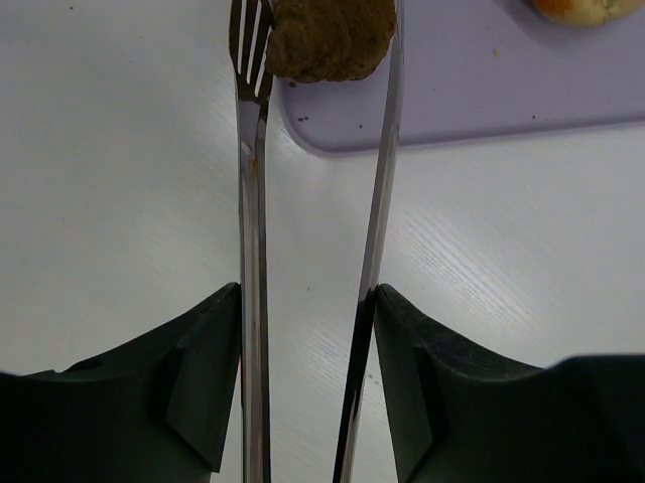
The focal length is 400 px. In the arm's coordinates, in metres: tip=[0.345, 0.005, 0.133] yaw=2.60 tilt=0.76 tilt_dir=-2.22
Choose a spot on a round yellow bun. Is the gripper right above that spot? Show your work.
Round yellow bun: pixel (597, 17)
Spot straight below the gripper: (298, 246)
Gap right in the image ≈ 0.164 m
Gap up in the image ≈ 0.131 m
Image right, in the arm's axes = (cos(yaw), sin(yaw)) = (cos(2.60), sin(2.60)) = (-0.857, 0.516)
Image up, in the arm's axes = (-sin(yaw), cos(yaw)) = (-0.516, -0.857)
Move = gap right * image right + gap up * image up = 0.164 * (-0.857, 0.516) + 0.131 * (-0.516, -0.857) = (-0.208, -0.028) m
Target = tip + move = (0.345, 0.005) + (-0.208, -0.028) = (0.137, -0.023) m
Length of the move = sqrt((-0.208)^2 + (-0.028)^2) = 0.210 m
Lined up (within 0.02 m)? 0.210 >= 0.02, so no
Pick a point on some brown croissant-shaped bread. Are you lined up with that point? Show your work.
Brown croissant-shaped bread: pixel (335, 40)
Spot straight below the gripper: (298, 246)
Gap right in the image ≈ 0.016 m
Gap up in the image ≈ 0.109 m
Image right, in the arm's axes = (cos(yaw), sin(yaw)) = (cos(2.60), sin(2.60)) = (-0.857, 0.516)
Image up, in the arm's axes = (-sin(yaw), cos(yaw)) = (-0.516, -0.857)
Move = gap right * image right + gap up * image up = 0.016 * (-0.857, 0.516) + 0.109 * (-0.516, -0.857) = (-0.070, -0.085) m
Target = tip + move = (0.345, 0.005) + (-0.070, -0.085) = (0.275, -0.080) m
Length of the move = sqrt((-0.070)^2 + (-0.085)^2) = 0.110 m
Lined up (within 0.02 m)? 0.110 >= 0.02, so no
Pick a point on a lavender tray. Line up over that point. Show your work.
Lavender tray: pixel (494, 70)
Spot straight below the gripper: (298, 246)
Gap right in the image ≈ 0.127 m
Gap up in the image ≈ 0.114 m
Image right, in the arm's axes = (cos(yaw), sin(yaw)) = (cos(2.60), sin(2.60)) = (-0.857, 0.516)
Image up, in the arm's axes = (-sin(yaw), cos(yaw)) = (-0.516, -0.857)
Move = gap right * image right + gap up * image up = 0.127 * (-0.857, 0.516) + 0.114 * (-0.516, -0.857) = (-0.168, -0.032) m
Target = tip + move = (0.345, 0.005) + (-0.168, -0.032) = (0.177, -0.027) m
Length of the move = sqrt((-0.168)^2 + (-0.032)^2) = 0.171 m
Lined up before moving (within 0.02 m)? 0.171 >= 0.02, so no
